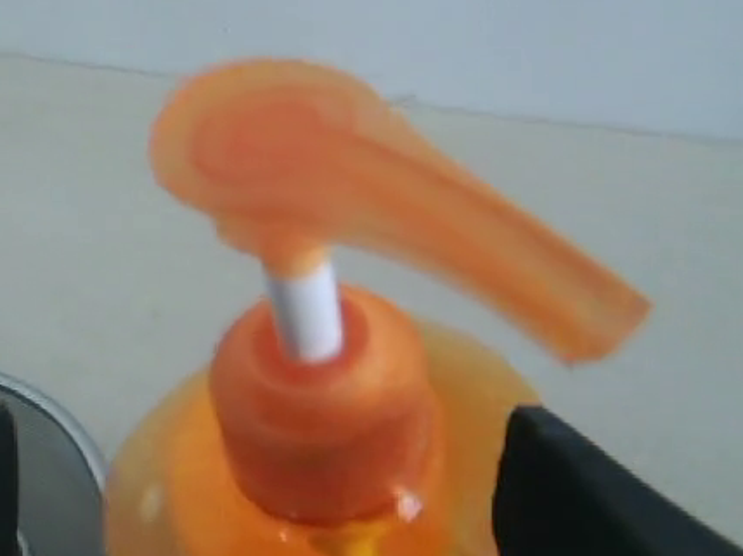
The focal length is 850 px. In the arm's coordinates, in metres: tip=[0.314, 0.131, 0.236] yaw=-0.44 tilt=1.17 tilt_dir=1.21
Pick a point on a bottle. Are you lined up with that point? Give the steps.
Bottle: pixel (300, 539)
Spot straight below the gripper: (292, 541)
Error right in the picture ≈ 0.001 m
Error up in the picture ≈ 0.004 m
Picture right, in the arm's axes = (cos(yaw), sin(yaw)) = (cos(-0.44), sin(-0.44)) = (0.905, -0.426)
Picture up, in the arm's axes = (-sin(yaw), cos(yaw)) = (0.426, 0.905)
Move = error right * picture right + error up * picture up = 0.001 * (0.905, -0.426) + 0.004 * (0.426, 0.905) = (0.003, 0.003) m
New position = tip + move = (0.314, 0.131) + (0.003, 0.003) = (0.317, 0.134) m
Distance to move = sqrt(0.003^2 + 0.003^2) = 0.004 m
Lined up (within 0.02 m)? 0.004 < 0.02, so yes
